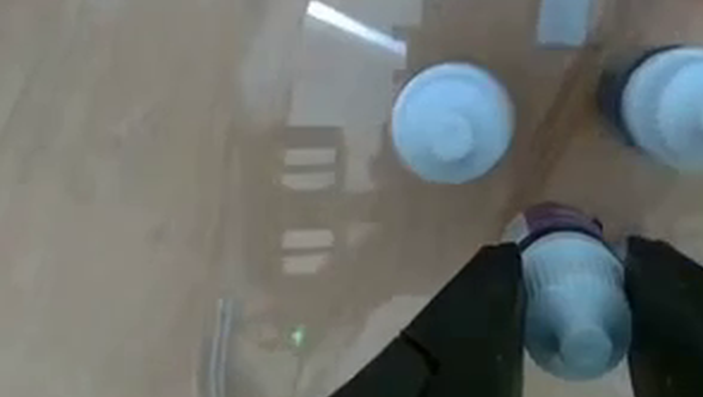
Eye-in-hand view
Operator: Report the depth value at the spot at pixel (x=280, y=108). (in centimetres) Just the number.
Robot: 14.6
Operator: Measure the spot at pixel (x=221, y=271) to the spot at pixel (x=584, y=89), straight line. (in centimetres) Just the number.
Robot: 7.5
Operator: what is distance between the spot at pixel (x=5, y=29) and the spot at pixel (x=159, y=216)
(in centimetres) Just the number.
Robot: 4.3
Operator: Distance of the spot at pixel (x=159, y=216) from the lens? (in centimetres) Just the number.
Robot: 15.1
Operator: From the camera's point of view, is the spot at pixel (x=584, y=89) more than 7 cm away? Return a boolean.
Robot: True
Operator: Distance from the spot at pixel (x=431, y=37) to the spot at pixel (x=280, y=108)? (in centimetres) Just the number.
Robot: 3.1
Operator: Please tell me the depth of the spot at pixel (x=5, y=29) as seen from the camera. (in centimetres) Just the number.
Robot: 15.1
